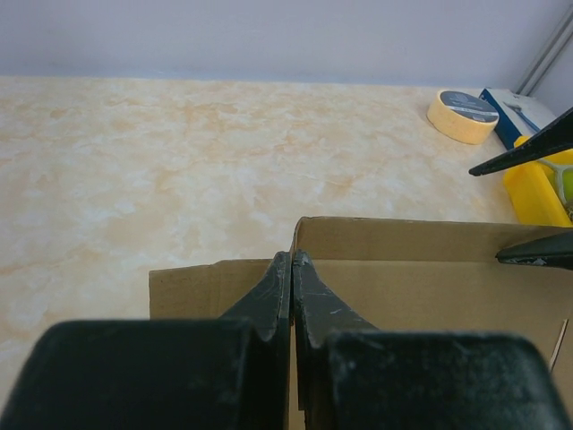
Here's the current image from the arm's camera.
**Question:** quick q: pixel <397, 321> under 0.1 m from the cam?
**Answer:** Nope

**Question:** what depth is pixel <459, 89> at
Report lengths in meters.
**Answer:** 0.711 m

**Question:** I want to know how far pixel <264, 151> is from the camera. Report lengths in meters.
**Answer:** 0.430 m

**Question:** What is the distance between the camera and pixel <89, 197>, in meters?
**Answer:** 0.328 m

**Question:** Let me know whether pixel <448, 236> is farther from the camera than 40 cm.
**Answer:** Nope

